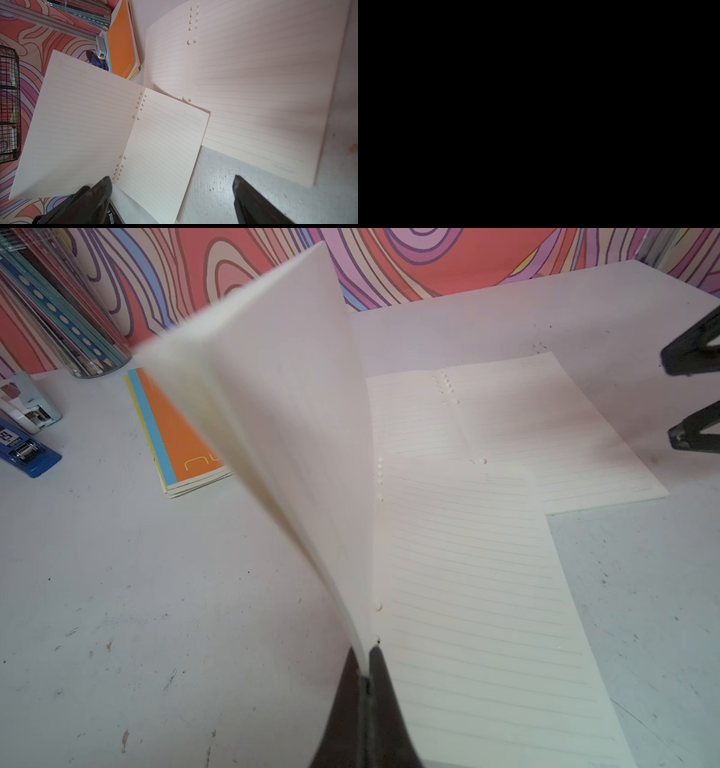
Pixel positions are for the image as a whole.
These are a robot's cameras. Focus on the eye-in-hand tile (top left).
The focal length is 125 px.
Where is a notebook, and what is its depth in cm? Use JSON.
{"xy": [81, 124], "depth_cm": 21.4}
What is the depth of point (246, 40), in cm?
14.6
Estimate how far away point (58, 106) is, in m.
0.188
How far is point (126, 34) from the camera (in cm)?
34.7
